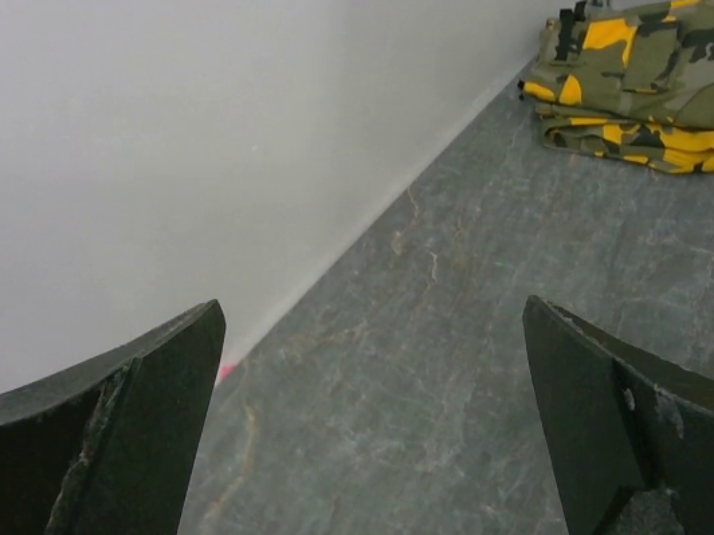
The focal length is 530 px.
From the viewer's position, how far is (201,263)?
579mm

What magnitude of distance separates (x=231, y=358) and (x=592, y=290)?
0.428m

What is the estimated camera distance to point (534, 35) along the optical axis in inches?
30.00

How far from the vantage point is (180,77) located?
469mm

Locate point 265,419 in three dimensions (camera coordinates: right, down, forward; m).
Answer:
(-0.103, 0.170, 0.602)

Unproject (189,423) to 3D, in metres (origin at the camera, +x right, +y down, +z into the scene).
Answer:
(-0.039, 0.036, 0.125)

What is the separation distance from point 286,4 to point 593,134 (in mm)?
393

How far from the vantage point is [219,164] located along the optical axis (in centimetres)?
53.6

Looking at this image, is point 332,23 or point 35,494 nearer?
point 35,494

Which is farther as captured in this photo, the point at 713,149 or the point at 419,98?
the point at 419,98

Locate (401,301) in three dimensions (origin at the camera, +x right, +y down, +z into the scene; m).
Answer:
(0.053, 0.039, 0.617)

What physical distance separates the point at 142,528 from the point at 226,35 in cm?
46.4

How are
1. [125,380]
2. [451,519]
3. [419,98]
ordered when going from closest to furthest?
1. [125,380]
2. [451,519]
3. [419,98]

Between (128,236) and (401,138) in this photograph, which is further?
(401,138)

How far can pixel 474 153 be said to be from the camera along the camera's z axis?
700 millimetres

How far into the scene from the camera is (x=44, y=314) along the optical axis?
49.4 centimetres

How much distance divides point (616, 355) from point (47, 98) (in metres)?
0.453

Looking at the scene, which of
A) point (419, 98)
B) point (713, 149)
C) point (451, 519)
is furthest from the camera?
point (419, 98)

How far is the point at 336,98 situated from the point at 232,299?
263 millimetres

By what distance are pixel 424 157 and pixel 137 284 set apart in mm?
401

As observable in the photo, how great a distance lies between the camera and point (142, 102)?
45.9 cm

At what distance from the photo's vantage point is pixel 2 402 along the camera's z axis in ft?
0.268

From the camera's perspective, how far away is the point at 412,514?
489mm
